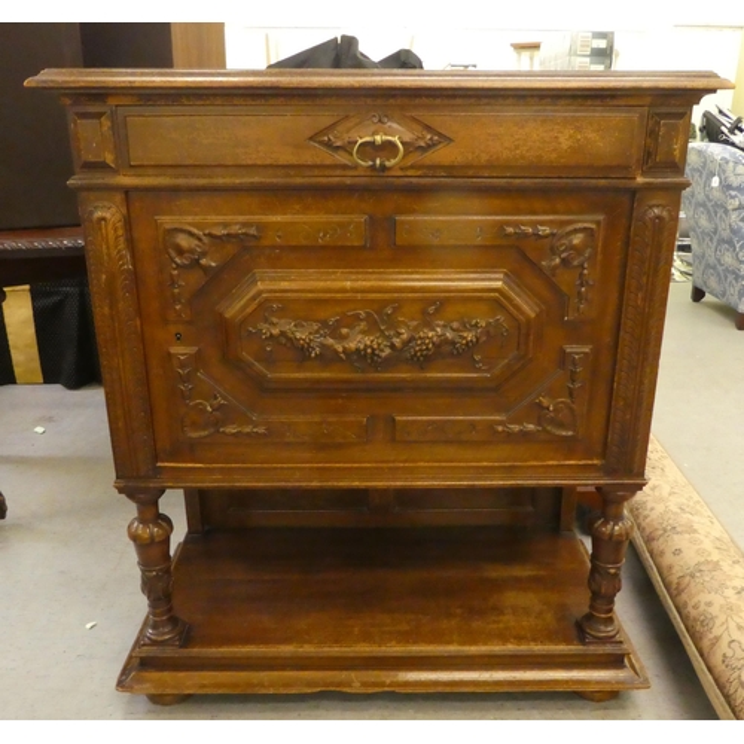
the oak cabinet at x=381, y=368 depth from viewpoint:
1.89 metres
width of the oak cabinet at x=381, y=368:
0.99 metres
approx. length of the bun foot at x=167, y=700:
0.08 metres
